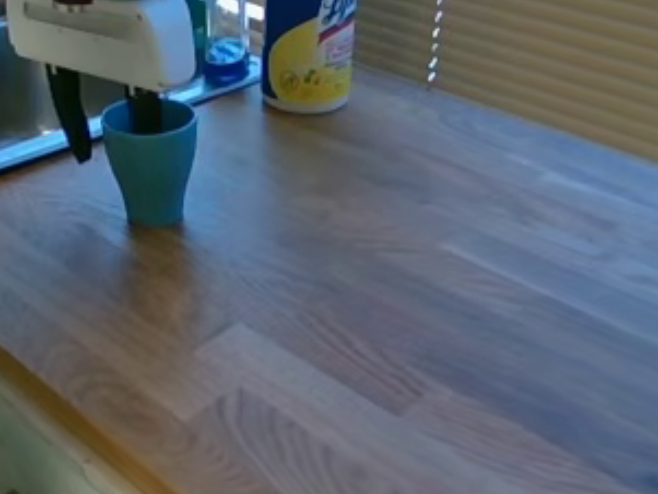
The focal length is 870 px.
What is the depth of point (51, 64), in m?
0.776
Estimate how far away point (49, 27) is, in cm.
74.5
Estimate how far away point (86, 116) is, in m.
0.807
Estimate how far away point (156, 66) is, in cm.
67.5
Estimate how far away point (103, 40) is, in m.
0.705
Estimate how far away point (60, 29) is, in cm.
73.6
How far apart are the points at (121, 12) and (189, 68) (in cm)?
6.8
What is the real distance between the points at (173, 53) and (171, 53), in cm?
0.2
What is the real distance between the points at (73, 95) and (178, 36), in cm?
15.7
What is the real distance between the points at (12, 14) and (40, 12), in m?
0.038
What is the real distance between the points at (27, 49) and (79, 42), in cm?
7.7
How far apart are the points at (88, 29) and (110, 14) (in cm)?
3.4
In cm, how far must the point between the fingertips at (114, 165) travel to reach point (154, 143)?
6.3
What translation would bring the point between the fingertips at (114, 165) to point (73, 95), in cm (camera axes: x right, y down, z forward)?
-3.6, -6.3, -0.9
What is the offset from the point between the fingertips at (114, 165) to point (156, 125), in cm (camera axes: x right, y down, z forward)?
4.4, -2.9, -5.3
